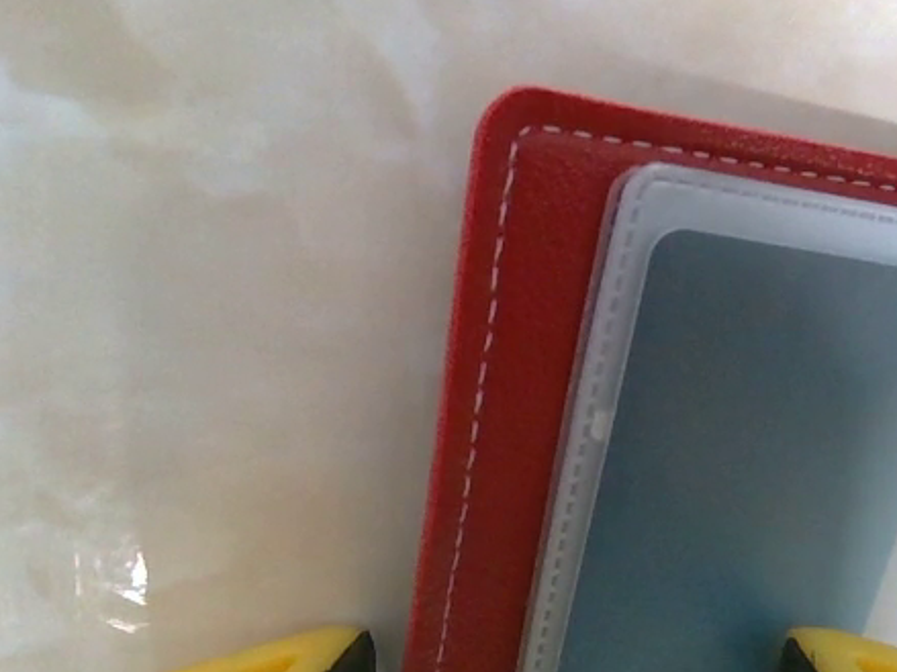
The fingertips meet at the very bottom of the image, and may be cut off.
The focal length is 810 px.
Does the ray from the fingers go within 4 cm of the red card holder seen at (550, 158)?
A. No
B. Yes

A.

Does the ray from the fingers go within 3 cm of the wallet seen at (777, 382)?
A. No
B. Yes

A.

